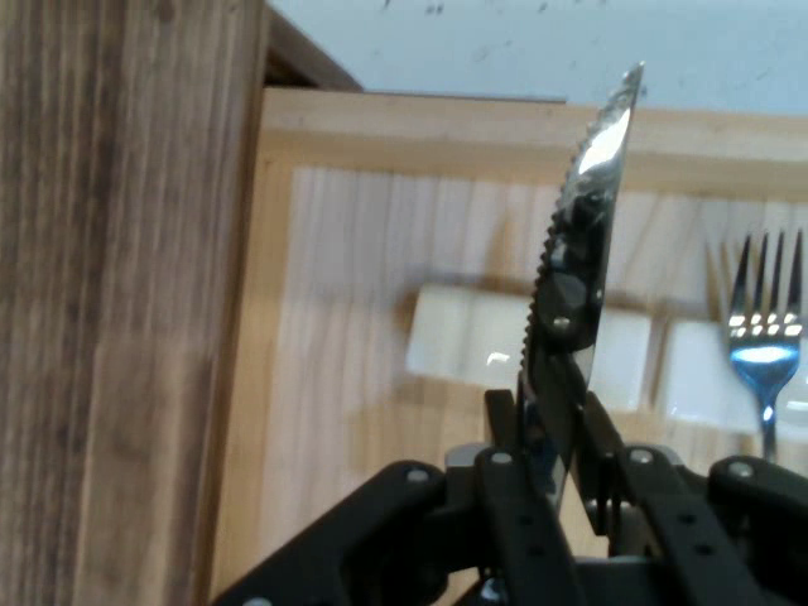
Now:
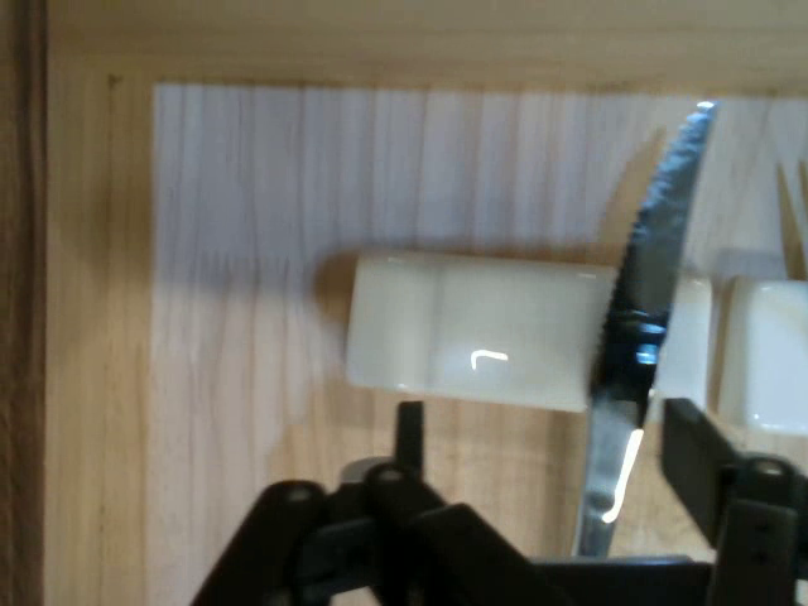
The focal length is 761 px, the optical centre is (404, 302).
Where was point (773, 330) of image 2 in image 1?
[689, 352]
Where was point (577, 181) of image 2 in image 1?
hidden
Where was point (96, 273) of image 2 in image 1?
[246, 289]
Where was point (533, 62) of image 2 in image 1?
[537, 171]
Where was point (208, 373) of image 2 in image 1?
[315, 361]
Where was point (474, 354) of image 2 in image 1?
[490, 356]
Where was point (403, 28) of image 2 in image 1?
[453, 153]
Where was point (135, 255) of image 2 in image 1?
[272, 279]
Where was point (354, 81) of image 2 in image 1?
[425, 172]
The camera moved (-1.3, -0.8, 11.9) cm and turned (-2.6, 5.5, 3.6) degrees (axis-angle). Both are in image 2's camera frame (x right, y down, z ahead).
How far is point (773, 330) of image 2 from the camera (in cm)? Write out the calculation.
Match in image 1: (689, 352)
Lens distortion: small
With the camera's turn undone = (689, 352) rotated by (2.6, -5.5, -3.6) degrees = (609, 301)
Disparity in x = 609 - 773 = -164 px
Pixels from centre = 609 - 404 = 205 px
Depth = (focal length * move right - pixels from centre * move ahead) / disparity = (761 * (-1.3) - 205 * 11.9) / (-164) = (-989.3 - 2439.5) / (-164) = -3428.8 / (-164) = 20.9 cm
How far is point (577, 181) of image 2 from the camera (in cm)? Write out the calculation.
Match in image 1: hidden, so can't triangulate
Depth by eye: about 23.8 cm
